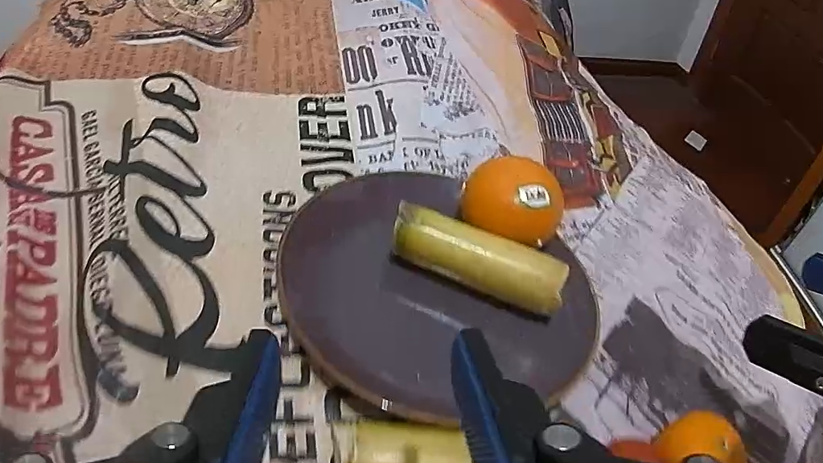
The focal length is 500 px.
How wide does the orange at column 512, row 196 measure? 0.065 metres.
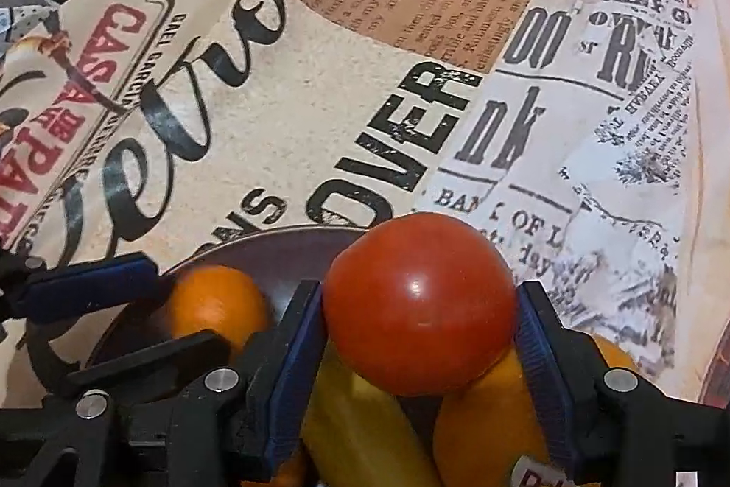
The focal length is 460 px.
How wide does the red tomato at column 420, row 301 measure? 0.047 metres.
